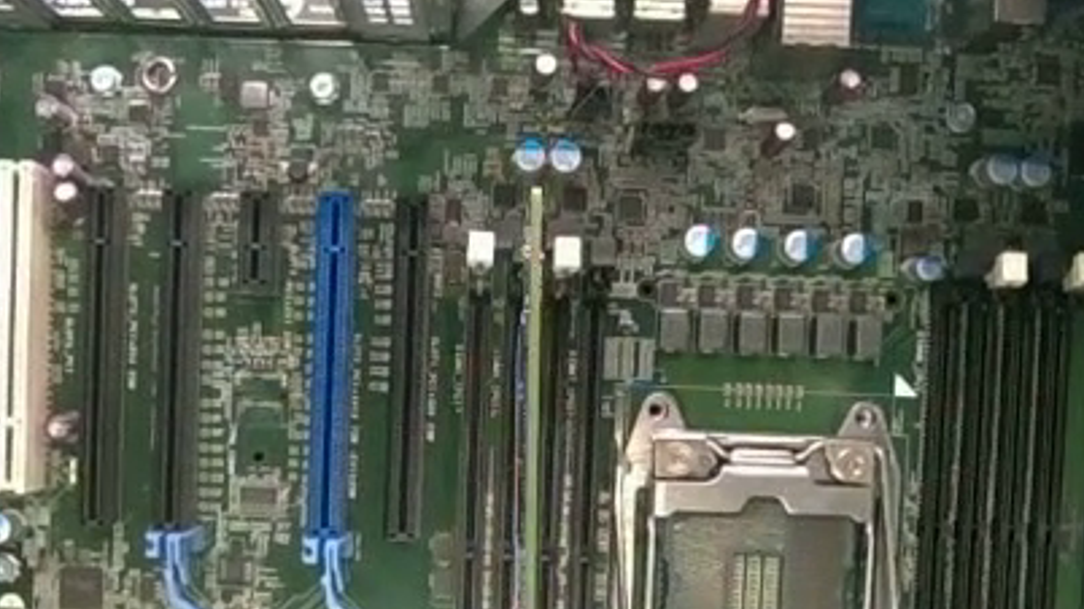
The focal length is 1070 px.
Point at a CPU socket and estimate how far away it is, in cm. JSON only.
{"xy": [756, 540], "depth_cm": 28.5}
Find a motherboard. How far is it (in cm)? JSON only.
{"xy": [389, 402], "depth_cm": 28.4}
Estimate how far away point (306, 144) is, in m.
0.283
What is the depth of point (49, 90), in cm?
28.2
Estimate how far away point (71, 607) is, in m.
0.287
